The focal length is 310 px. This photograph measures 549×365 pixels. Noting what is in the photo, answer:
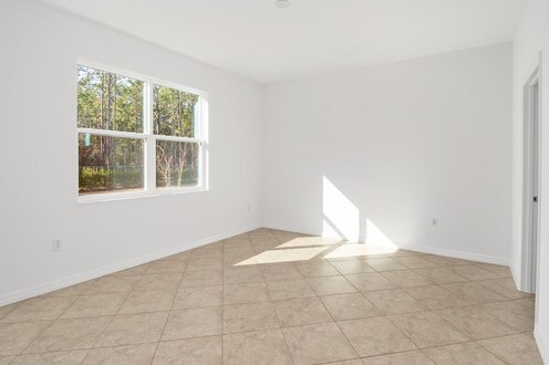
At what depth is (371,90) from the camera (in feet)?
15.7

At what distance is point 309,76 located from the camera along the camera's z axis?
17.9 feet

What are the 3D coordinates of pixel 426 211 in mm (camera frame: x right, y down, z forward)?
(2167, 408, 4409)

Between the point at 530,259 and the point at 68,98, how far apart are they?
4.92 metres

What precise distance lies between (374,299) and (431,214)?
6.50 feet

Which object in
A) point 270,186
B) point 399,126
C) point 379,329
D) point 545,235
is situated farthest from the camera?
point 270,186

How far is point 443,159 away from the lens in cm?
424

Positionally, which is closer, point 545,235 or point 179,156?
point 545,235

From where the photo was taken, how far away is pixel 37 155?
3077mm

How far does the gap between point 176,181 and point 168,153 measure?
17.2 inches

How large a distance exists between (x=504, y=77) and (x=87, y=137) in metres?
5.03

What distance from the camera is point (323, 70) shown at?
16.6 feet

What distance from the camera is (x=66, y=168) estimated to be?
3.31 meters

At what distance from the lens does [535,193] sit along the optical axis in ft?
9.54

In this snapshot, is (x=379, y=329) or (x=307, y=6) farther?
(x=307, y=6)

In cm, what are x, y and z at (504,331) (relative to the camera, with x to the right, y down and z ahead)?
(174, 112, 239)

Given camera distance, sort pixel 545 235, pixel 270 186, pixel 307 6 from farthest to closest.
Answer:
pixel 270 186 → pixel 307 6 → pixel 545 235

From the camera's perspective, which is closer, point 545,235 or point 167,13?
point 545,235

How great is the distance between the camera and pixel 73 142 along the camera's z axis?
11.0ft

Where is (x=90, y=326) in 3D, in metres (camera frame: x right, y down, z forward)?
(-1.43, 1.12, 2.56)

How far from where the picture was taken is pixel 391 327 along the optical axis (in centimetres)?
247

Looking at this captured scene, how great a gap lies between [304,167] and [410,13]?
3.08 m

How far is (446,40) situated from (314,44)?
5.29ft
